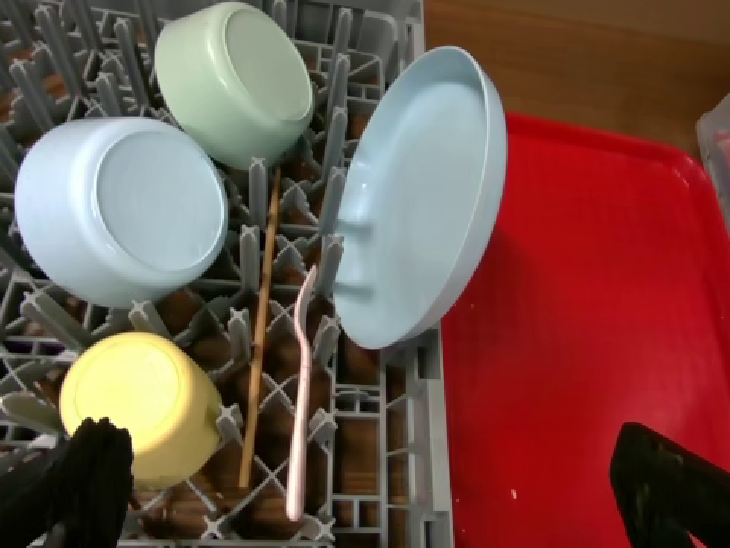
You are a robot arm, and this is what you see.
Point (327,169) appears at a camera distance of 15.7 in.
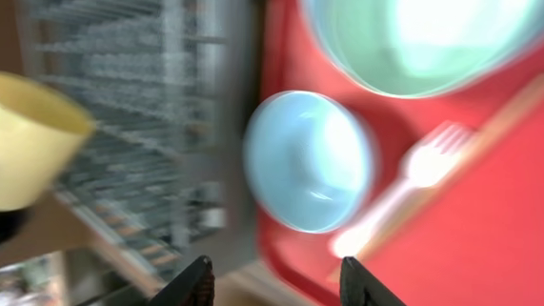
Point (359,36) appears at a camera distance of 9.7 in.
